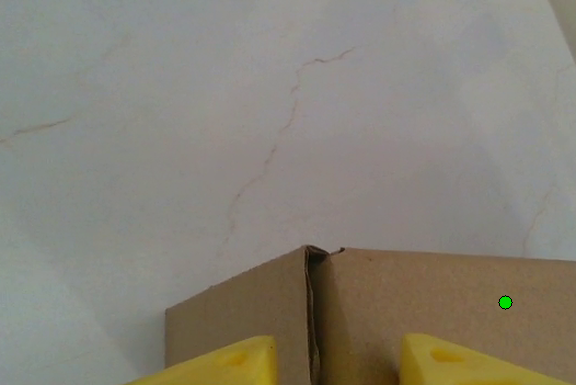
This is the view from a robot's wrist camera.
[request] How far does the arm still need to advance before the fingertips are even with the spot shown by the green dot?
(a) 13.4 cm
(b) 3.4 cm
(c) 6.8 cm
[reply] (b) 3.4 cm
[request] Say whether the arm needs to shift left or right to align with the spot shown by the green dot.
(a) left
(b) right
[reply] (b) right
